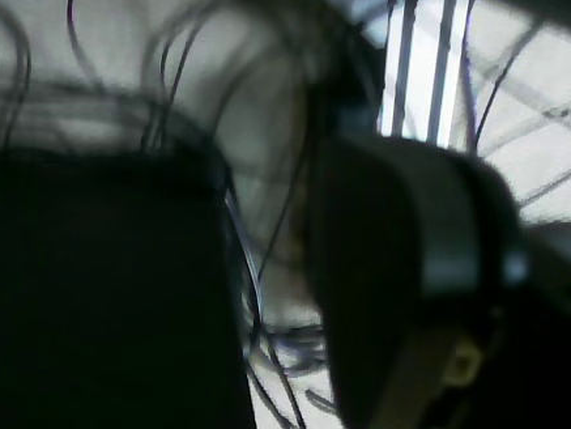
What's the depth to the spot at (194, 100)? about 64.4 cm
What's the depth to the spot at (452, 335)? about 8.5 cm
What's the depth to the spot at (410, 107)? about 64.5 cm
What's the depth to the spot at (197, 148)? about 66.2 cm
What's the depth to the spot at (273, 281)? about 72.2 cm
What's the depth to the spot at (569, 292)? about 8.1 cm
